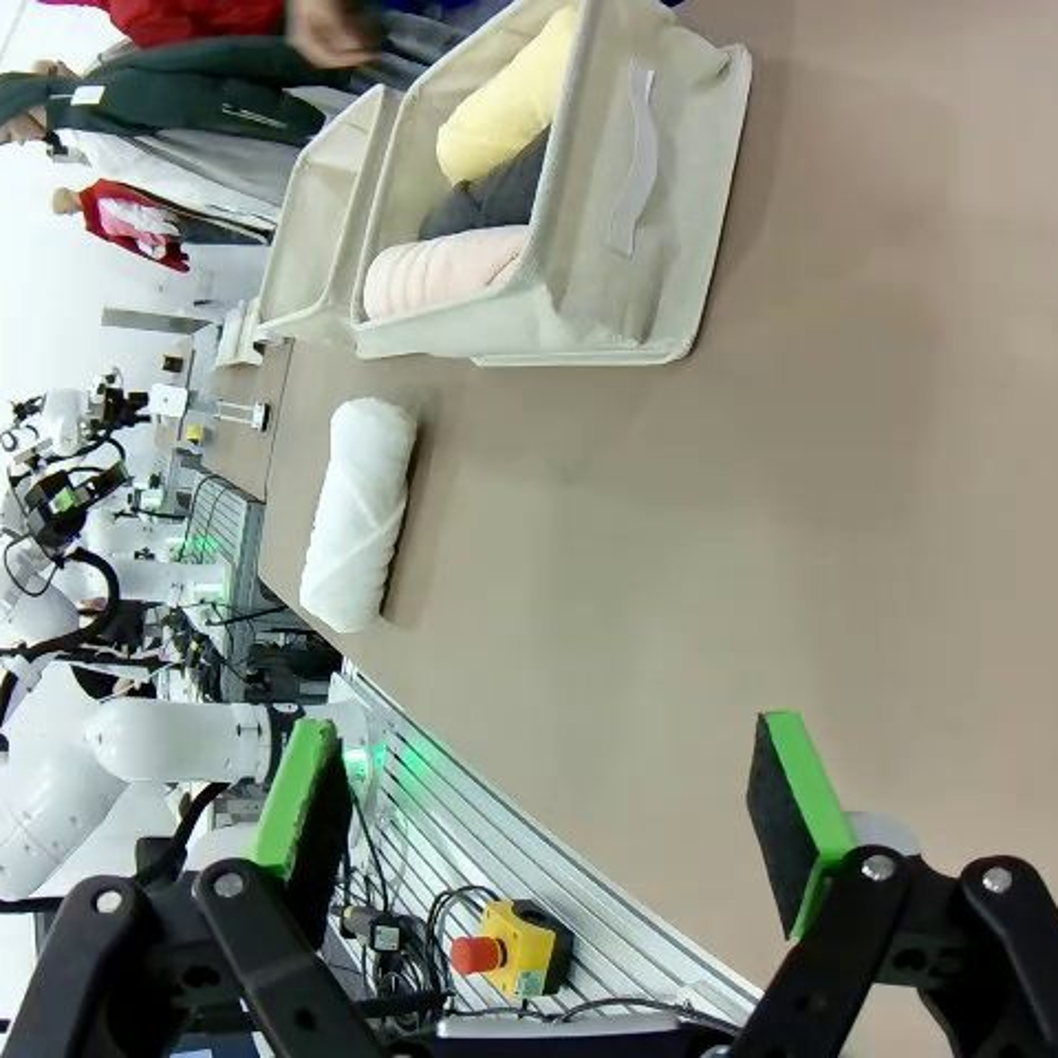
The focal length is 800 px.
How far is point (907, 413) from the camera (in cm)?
33.5
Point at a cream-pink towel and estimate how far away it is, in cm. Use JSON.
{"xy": [437, 276], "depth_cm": 50.1}
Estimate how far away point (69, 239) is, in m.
4.067
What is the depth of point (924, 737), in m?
0.308
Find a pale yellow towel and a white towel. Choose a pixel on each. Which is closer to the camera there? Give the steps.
Pale yellow towel: pixel (505, 100), depth ~ 48.1 cm
White towel: pixel (360, 512), depth ~ 71.0 cm
Comparison: 48.1 < 71.0
Answer: pale yellow towel
